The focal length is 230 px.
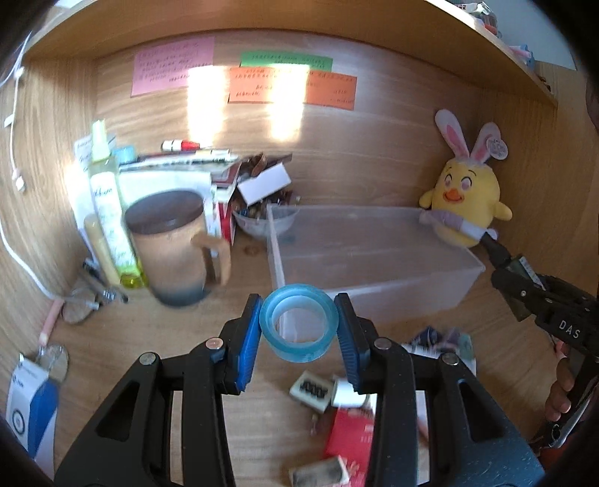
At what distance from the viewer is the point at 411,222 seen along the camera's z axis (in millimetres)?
353

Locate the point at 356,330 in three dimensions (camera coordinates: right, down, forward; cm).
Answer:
(2.2, 3.4, 8.3)

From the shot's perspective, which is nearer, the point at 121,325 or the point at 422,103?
the point at 121,325

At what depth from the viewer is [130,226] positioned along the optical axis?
0.17 m

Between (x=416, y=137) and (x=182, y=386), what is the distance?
0.49 meters

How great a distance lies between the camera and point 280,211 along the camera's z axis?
11.99 inches

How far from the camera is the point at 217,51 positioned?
249mm

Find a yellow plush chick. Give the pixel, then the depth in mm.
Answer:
(464, 198), 329 mm

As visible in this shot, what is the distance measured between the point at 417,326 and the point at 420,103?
395mm

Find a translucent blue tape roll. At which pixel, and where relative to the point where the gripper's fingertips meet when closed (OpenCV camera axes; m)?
(299, 354), offset (0.000, 0.016, -0.036)

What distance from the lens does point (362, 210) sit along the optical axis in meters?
0.32

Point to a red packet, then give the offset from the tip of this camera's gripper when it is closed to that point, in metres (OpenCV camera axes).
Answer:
(348, 431), offset (0.037, 0.105, -0.006)

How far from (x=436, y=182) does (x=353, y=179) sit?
212mm

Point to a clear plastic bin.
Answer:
(374, 295)

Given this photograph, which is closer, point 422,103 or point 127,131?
point 127,131

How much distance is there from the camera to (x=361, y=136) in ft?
1.22

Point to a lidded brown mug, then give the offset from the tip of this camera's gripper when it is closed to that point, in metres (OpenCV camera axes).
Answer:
(172, 243), offset (-0.117, -0.033, 0.058)

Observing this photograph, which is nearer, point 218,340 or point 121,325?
point 218,340

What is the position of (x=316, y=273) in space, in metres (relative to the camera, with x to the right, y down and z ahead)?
(0.024, 0.042, 0.310)

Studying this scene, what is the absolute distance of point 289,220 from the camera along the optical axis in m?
0.32

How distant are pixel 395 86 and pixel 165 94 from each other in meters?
0.40

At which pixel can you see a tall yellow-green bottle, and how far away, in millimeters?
(108, 194), 181 millimeters

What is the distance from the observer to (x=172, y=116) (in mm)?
295
